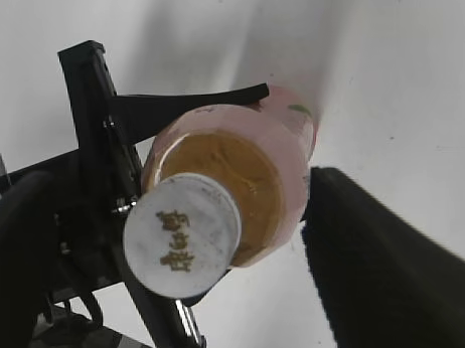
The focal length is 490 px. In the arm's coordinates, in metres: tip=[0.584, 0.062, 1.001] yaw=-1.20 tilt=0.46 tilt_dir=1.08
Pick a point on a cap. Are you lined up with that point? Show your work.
Cap: at (180, 234)
Spot straight below the gripper: (192, 196)
Gap right in the picture ≈ -0.003 m
Gap up in the picture ≈ -0.010 m
Picture right, in the arm's axes = (cos(yaw), sin(yaw)) = (cos(-1.20), sin(-1.20)) = (0.362, -0.932)
Picture up, in the arm's axes = (-sin(yaw), cos(yaw)) = (0.932, 0.362)
Move = gap right × picture right + gap up × picture up = -0.003 × (0.362, -0.932) + (-0.010) × (0.932, 0.362) = (-0.010, -0.001) m
Target = tip + move = (0.584, 0.062) + (-0.010, -0.001) = (0.574, 0.061) m
Length of the move = √((-0.010)² + (-0.001)²) = 0.010 m
Lined up (within 0.02 m)? 0.010 < 0.02, so yes
